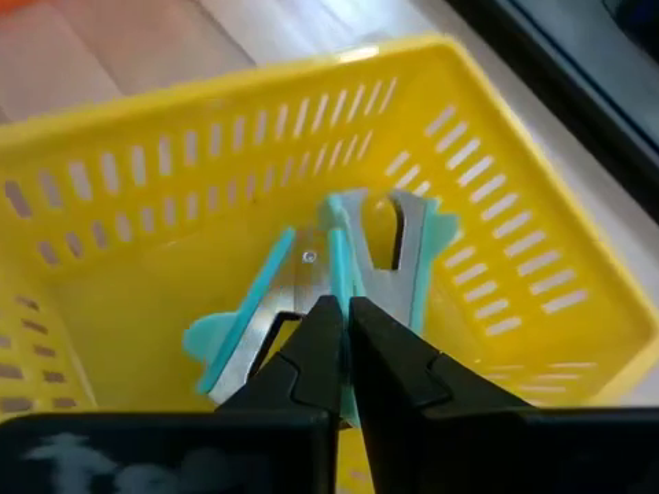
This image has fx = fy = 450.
From the camera's viewpoint, is the staple remover at pixel (338, 268) closer in than the spot at (354, 420)? Return a boolean.
=> false
camera to the spot at (180, 220) distance pls
=> approximately 14.1 centimetres
So which is further, the spot at (170, 36) or the spot at (332, 320)?
=> the spot at (170, 36)
In this picture, how far from the camera is the spot at (493, 316)?
=> approximately 16.0 centimetres
Find the distance between the spot at (523, 170) and the camera.
=> approximately 13.8 centimetres
How far from the camera would you say the spot at (52, 39) is?
=> approximately 16.3 centimetres
Please compute the straight-line distance between the spot at (52, 39) and the staple remover at pixel (338, 268).
=> approximately 14.2 centimetres
